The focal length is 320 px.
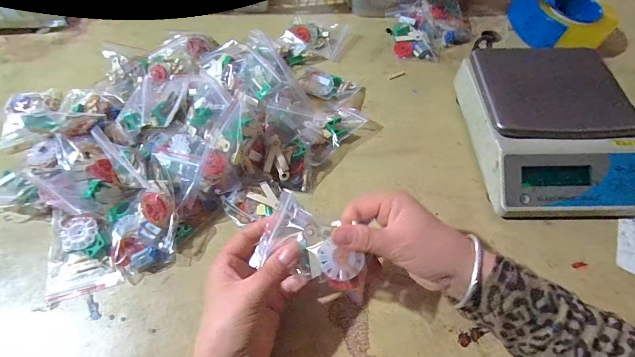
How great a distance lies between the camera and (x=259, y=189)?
0.399m

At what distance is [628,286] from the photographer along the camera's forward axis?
365mm

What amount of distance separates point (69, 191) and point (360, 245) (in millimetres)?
350

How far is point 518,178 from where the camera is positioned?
0.388 metres

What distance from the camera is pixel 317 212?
405 mm

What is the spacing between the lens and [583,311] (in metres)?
0.263

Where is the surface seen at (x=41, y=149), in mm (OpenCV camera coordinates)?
(-365, -38, 425)

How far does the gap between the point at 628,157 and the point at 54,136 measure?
72.7cm

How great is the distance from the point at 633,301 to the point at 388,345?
0.281 m

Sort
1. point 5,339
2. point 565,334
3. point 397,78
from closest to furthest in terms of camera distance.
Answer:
point 565,334 < point 5,339 < point 397,78

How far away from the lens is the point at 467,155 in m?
0.452

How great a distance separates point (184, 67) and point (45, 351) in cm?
40.4

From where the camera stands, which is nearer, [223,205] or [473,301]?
[473,301]

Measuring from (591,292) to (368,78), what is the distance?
41.3cm

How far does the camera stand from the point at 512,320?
10.69 inches

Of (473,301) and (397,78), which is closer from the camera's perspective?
(473,301)

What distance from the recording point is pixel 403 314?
13.74 inches

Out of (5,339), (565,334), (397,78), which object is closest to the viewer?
(565,334)

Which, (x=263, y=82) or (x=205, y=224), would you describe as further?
(x=263, y=82)

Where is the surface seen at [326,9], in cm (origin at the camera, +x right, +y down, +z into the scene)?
(1.8, -33.9, 64.1)

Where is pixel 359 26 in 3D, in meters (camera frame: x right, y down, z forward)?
(0.078, -0.281, 0.592)

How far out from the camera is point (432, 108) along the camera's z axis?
0.504m

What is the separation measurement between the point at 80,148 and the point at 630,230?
0.707m
